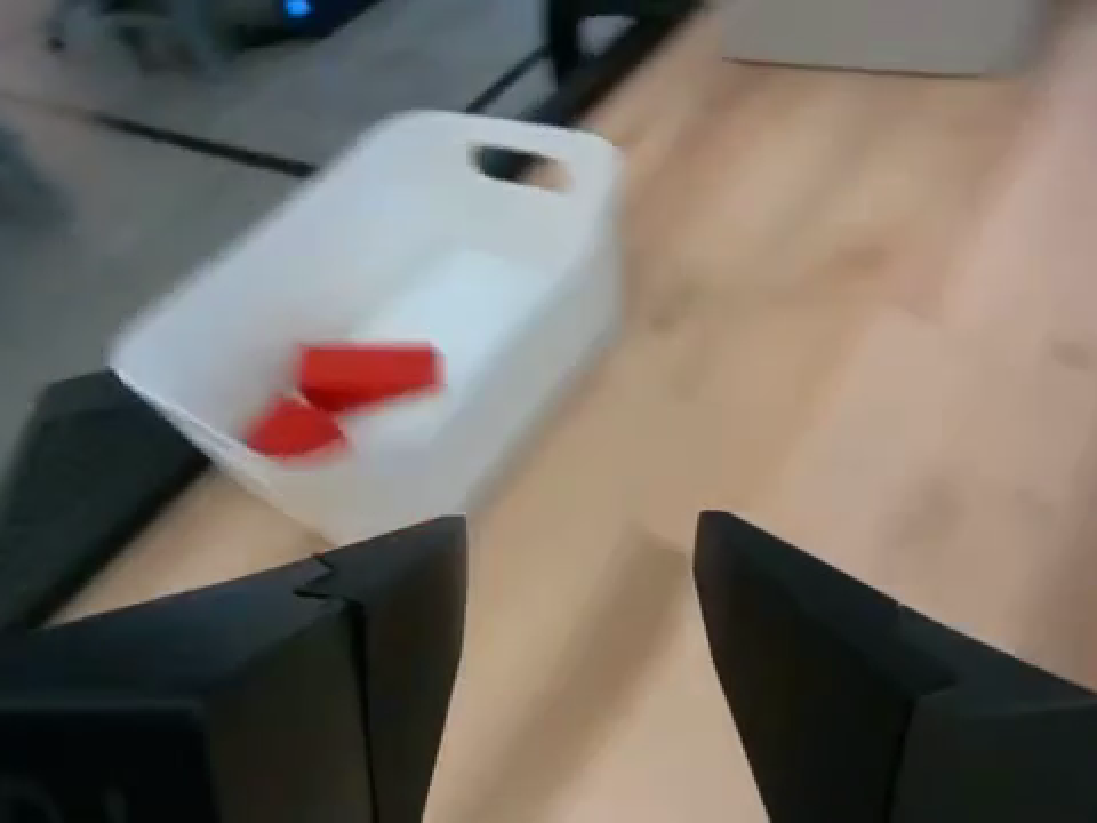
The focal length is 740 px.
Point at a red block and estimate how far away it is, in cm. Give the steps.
Location: (357, 376)
Edges: (300, 378), (439, 378)
Span in the image = 439 − 300 = 139 px
True span ≈ 6.5 cm
Depth = focal length × true span / span in the image = 740 × 6.5 / 139 = 34.6 cm
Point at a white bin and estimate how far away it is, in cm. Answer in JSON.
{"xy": [403, 209], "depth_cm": 39.1}
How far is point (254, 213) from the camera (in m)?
2.33
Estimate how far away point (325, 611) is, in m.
0.06
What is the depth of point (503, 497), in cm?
30.9
